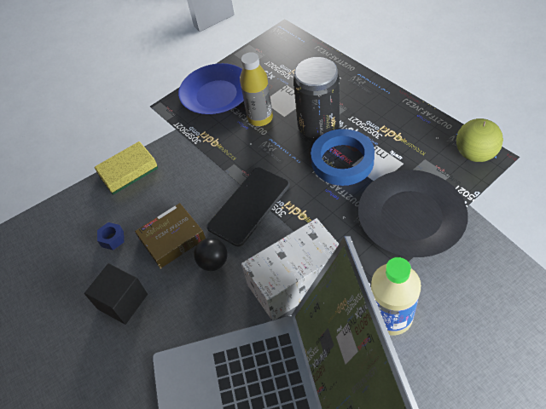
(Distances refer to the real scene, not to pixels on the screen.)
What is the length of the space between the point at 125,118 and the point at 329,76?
1256 millimetres

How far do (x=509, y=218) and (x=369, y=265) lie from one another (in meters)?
0.91

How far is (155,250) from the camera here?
0.87 metres

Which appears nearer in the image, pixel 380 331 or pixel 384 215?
pixel 380 331

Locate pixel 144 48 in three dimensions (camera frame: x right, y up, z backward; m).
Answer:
(-0.522, 0.632, -2.213)

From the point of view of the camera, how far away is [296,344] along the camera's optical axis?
76.6 centimetres

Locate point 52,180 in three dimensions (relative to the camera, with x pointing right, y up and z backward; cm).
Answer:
(-74.7, 8.2, -184.6)

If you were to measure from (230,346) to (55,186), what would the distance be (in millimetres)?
1278

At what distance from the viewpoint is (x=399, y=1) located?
2.22 metres

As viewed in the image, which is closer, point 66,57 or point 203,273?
point 203,273

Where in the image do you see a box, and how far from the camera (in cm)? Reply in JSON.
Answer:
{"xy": [170, 235], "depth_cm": 88.0}

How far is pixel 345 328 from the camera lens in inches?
25.58

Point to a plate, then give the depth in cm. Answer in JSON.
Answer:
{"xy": [413, 213], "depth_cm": 88.1}

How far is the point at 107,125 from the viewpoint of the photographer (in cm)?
197.4

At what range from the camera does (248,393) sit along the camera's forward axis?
2.406ft

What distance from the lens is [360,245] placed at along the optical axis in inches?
33.89

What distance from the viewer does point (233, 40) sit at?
2185 mm

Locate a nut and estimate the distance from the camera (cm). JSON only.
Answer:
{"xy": [108, 231], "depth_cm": 91.9}

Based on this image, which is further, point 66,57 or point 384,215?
point 66,57

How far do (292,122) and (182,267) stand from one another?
0.35 m
